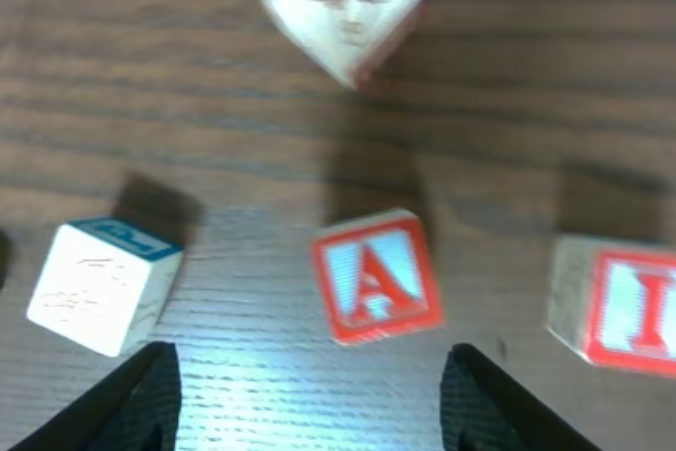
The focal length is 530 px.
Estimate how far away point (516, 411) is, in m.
0.068
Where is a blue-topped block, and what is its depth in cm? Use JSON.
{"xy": [104, 284], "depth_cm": 14.8}
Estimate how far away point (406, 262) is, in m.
0.138
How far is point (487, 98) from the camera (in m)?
0.165
